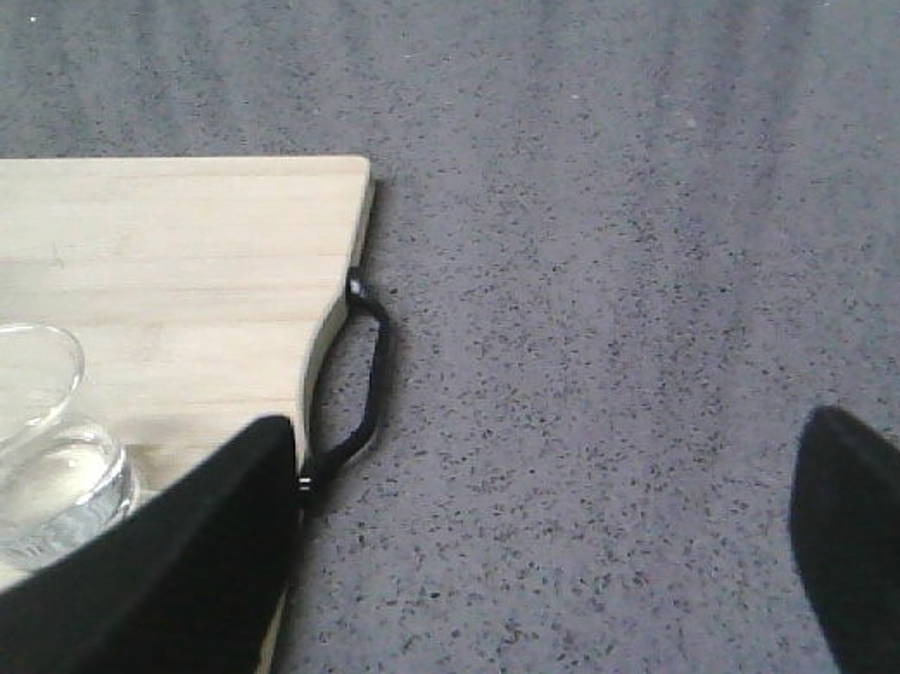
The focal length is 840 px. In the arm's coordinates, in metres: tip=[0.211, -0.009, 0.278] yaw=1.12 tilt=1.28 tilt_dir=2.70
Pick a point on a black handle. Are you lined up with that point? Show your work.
Black handle: pixel (320, 467)
Going straight down, the gripper lands: below the picture
Offset right in the picture ≈ -0.088 m
Offset up in the picture ≈ 0.114 m
Picture right, in the arm's axes = (cos(yaw), sin(yaw)) = (cos(1.12), sin(1.12)) = (0.436, 0.900)
Picture up, in the arm's axes = (-sin(yaw), cos(yaw)) = (-0.900, 0.436)
Move = offset right × picture right + offset up × picture up = -0.088 × (0.436, 0.900) + 0.114 × (-0.900, 0.436) = (-0.141, -0.029) m
Target = tip + move = (0.211, -0.009) + (-0.141, -0.029) = (0.070, -0.038) m
Length of the move = √((-0.141)² + (-0.029)²) = 0.144 m
Lined up (within 0.02 m)? 0.144 ≥ 0.02, so no
